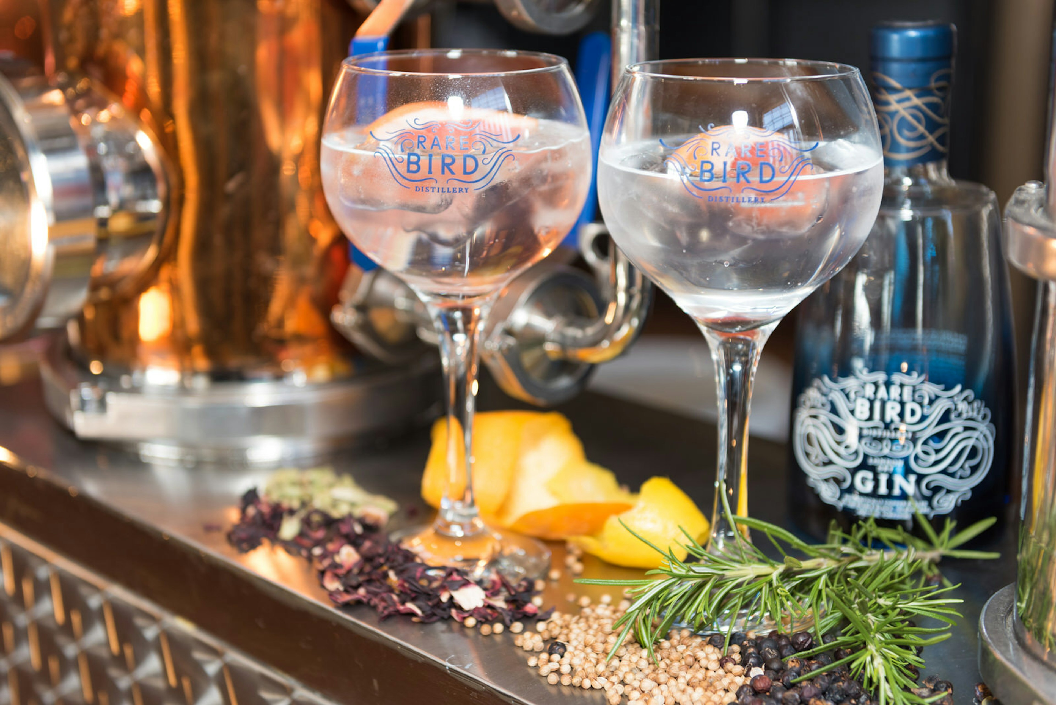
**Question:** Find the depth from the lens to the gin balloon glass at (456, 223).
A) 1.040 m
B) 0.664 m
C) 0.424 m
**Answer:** B

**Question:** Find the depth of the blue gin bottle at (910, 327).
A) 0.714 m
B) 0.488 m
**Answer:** A

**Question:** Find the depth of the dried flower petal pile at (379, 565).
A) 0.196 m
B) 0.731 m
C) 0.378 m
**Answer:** B

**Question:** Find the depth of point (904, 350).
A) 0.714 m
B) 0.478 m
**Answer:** A

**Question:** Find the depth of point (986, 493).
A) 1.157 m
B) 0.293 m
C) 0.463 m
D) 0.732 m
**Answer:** D

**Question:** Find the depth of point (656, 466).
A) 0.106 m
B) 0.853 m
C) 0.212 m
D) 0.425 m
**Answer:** B

